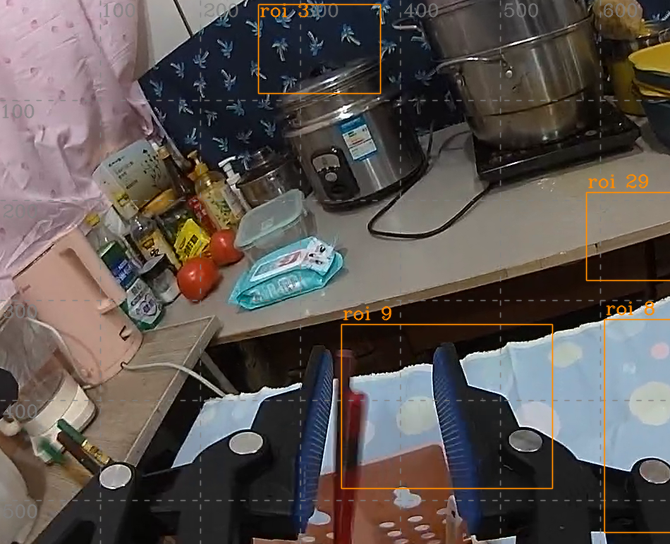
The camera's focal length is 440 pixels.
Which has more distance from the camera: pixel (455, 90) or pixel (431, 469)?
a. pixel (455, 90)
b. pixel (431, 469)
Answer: a
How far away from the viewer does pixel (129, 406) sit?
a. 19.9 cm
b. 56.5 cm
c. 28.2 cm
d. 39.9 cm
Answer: b
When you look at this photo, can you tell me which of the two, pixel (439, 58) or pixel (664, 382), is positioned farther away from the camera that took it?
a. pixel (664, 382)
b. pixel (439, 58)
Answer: b
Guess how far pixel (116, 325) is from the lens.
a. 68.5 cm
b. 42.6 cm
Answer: a
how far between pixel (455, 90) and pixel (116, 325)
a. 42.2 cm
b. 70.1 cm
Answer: b
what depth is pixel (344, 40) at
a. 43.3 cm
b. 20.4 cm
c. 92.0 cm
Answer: c
